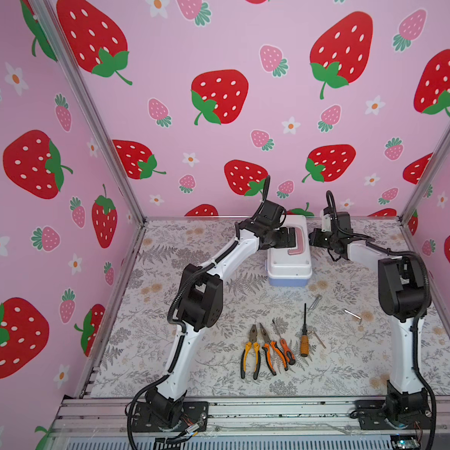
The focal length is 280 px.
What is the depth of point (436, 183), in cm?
108.0
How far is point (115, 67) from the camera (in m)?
0.810
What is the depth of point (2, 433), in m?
0.599
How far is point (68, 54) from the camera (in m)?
0.767
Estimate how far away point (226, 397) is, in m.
0.797
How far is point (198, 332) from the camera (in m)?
0.617
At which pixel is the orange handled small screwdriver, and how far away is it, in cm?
(289, 356), 84.0 cm
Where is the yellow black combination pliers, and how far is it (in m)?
(253, 331), 0.902 m
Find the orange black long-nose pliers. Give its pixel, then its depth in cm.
(267, 347), 86.9 cm
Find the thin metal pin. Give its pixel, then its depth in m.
(313, 332), 0.908 m
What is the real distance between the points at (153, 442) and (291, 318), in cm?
52.0
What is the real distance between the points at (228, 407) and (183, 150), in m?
0.868
